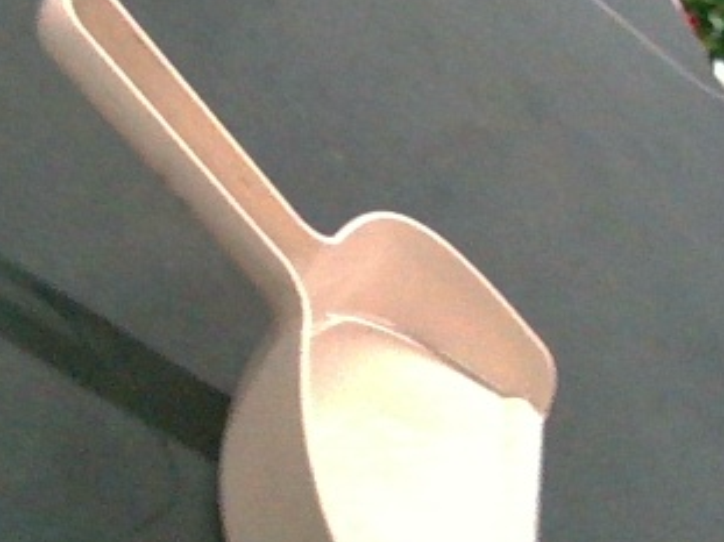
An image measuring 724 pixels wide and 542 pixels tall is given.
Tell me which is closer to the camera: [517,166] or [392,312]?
[392,312]

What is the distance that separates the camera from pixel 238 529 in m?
0.30

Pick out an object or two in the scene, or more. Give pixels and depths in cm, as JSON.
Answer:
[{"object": "tray", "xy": [399, 475], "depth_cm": 38.8}]

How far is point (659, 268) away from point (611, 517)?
0.35 metres

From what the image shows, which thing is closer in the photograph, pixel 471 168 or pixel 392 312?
pixel 392 312

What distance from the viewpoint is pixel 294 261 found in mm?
345

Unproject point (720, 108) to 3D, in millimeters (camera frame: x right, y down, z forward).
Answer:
(519, -239, 1384)

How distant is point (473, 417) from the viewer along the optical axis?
45.2 cm

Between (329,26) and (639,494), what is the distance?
1.257ft

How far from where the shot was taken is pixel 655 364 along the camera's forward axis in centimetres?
65.8

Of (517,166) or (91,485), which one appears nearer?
(91,485)

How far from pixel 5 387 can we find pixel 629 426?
38.6 centimetres

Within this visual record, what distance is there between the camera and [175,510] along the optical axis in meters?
0.31

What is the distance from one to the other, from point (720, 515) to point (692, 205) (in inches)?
18.35

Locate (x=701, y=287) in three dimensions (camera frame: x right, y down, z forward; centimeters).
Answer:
(29.2, 1.3, 82.3)

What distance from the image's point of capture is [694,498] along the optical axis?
0.56m

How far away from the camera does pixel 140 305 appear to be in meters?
0.36

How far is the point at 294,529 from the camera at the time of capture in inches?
10.90
